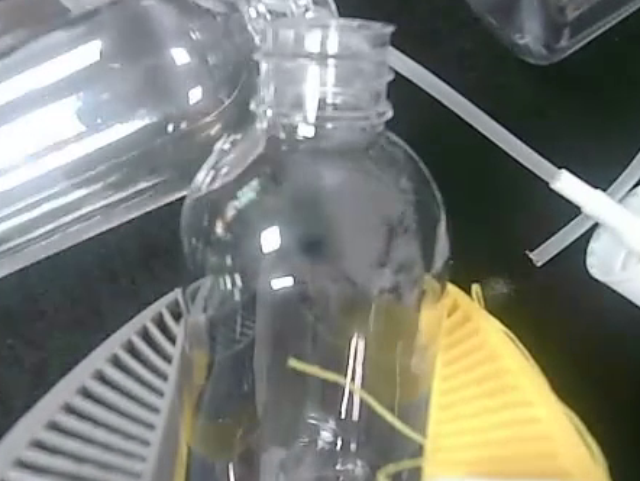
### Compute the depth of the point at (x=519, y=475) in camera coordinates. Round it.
3 in.

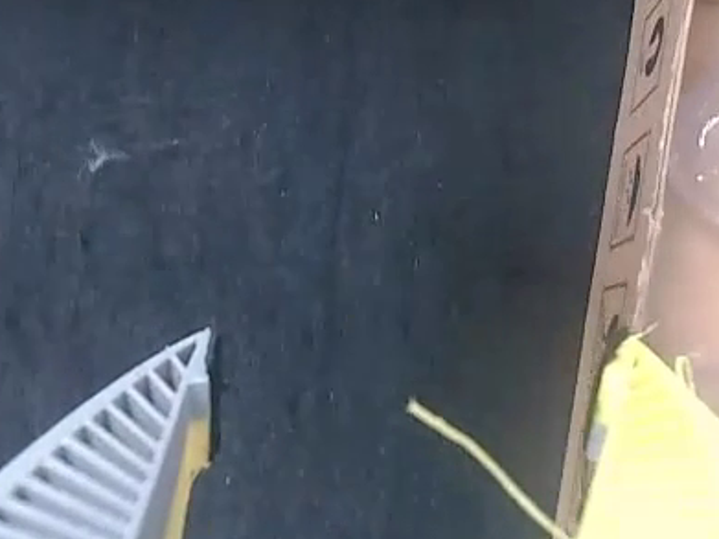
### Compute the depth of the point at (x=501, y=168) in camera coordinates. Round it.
8 in.

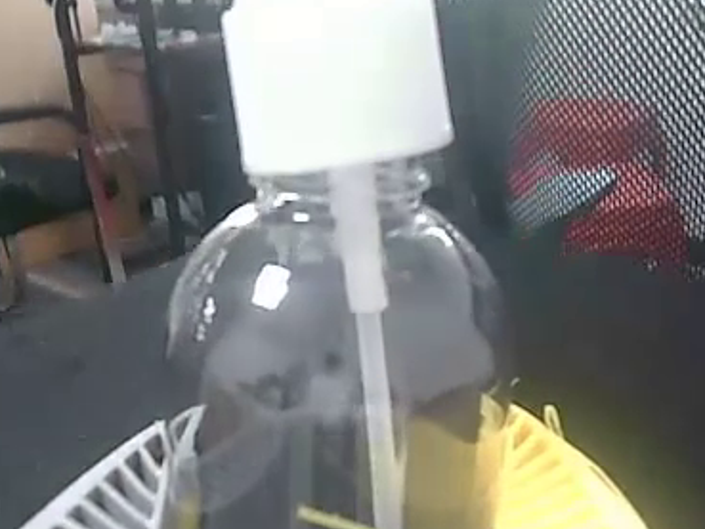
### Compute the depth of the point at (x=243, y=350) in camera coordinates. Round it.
4 in.

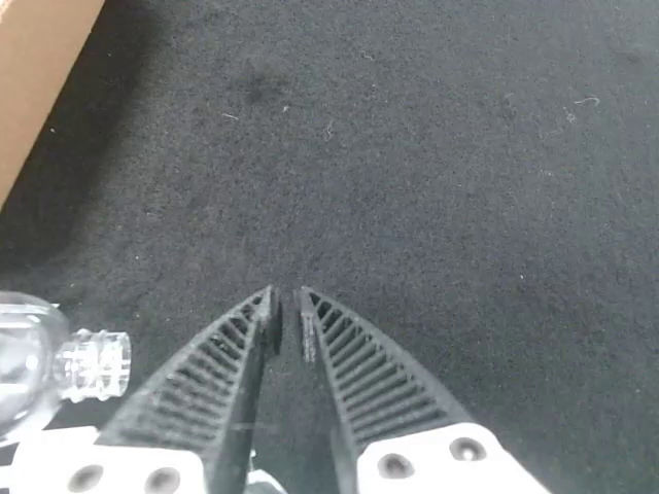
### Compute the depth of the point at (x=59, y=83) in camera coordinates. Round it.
7 in.

